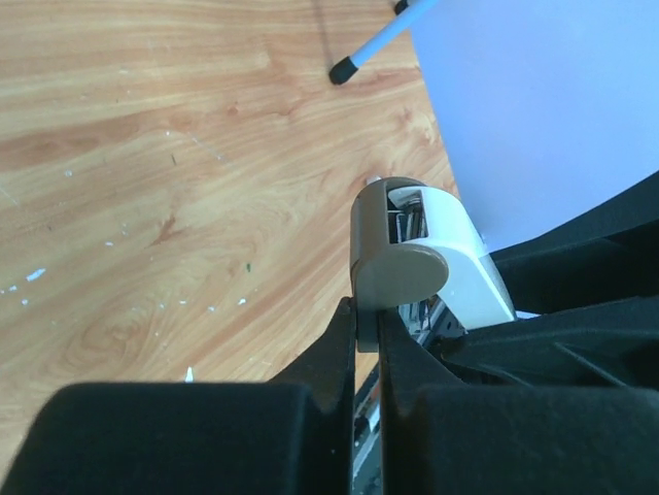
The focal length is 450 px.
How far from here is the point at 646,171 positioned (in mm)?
588

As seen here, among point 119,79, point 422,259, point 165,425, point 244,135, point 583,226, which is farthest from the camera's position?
point 244,135

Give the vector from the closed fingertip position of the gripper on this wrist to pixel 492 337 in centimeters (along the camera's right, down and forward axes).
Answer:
(3.9, 0.9, -1.0)

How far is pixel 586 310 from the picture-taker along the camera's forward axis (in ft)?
0.450

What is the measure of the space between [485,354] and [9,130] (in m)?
0.235

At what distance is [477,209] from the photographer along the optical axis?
743 mm

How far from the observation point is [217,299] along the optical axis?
0.987 ft

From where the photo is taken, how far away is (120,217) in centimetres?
25.8

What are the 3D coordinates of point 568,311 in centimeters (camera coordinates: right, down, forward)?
(7.8, 2.1, 13.8)

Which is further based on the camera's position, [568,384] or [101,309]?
[101,309]

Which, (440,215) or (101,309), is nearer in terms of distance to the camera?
(440,215)

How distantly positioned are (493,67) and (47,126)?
591 millimetres

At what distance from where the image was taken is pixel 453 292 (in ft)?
0.413

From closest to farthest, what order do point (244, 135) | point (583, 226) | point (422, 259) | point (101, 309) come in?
point (422, 259) < point (583, 226) < point (101, 309) < point (244, 135)

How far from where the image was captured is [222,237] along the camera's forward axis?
0.312 metres

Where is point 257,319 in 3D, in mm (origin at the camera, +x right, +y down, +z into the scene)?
(-51, 51, 325)

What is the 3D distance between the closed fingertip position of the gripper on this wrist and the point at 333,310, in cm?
24.9

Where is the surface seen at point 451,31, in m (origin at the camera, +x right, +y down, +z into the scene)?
(0.182, -0.320, 0.646)

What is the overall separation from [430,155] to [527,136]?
0.521 feet

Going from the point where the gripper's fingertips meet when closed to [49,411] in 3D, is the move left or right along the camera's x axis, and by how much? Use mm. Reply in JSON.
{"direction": "left", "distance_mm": 34}

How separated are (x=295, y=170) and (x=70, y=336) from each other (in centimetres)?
21.6

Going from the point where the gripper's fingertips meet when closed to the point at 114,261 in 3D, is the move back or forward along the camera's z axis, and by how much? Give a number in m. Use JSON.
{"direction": "forward", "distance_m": 0.103}

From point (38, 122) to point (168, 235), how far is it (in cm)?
8.6

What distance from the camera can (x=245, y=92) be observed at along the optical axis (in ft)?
1.156

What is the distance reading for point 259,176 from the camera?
0.351 meters

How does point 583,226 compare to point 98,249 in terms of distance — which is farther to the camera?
point 98,249

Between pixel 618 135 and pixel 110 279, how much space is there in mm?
648
